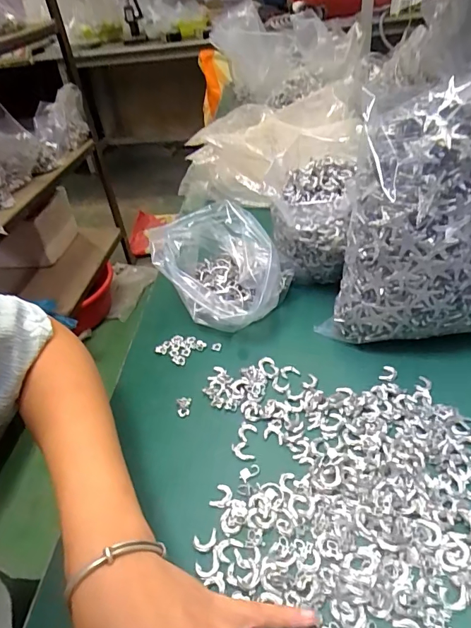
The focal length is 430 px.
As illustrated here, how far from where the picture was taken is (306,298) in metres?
0.53

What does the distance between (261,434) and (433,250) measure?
0.22 m

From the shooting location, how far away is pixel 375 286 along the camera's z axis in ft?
1.33

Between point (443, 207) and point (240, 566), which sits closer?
point (240, 566)

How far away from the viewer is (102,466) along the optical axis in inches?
11.64

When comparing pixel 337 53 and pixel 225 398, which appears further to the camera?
pixel 337 53

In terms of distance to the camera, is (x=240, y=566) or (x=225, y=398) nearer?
(x=240, y=566)

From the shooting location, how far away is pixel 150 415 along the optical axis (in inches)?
16.18

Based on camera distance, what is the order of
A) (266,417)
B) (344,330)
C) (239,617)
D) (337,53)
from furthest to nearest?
(337,53) > (344,330) > (266,417) > (239,617)

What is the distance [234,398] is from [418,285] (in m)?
0.20

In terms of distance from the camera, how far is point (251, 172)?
2.433ft

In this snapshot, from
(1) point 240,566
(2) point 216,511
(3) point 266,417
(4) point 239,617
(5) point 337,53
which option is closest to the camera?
(4) point 239,617

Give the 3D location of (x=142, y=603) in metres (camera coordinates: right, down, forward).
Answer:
(-0.050, 0.155, 0.230)

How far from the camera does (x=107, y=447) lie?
1.020ft

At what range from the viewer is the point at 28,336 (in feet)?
1.10

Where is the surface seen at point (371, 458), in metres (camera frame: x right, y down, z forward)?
(0.111, 0.118, 0.352)

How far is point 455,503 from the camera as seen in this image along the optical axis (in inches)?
12.67

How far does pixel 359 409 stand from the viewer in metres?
0.40

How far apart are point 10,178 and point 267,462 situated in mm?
1263

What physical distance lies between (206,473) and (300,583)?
4.27 inches

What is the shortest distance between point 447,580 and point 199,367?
0.28 metres

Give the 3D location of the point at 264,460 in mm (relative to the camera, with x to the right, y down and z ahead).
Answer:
(24, 124, 365)

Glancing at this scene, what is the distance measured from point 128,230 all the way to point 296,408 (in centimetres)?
201.0
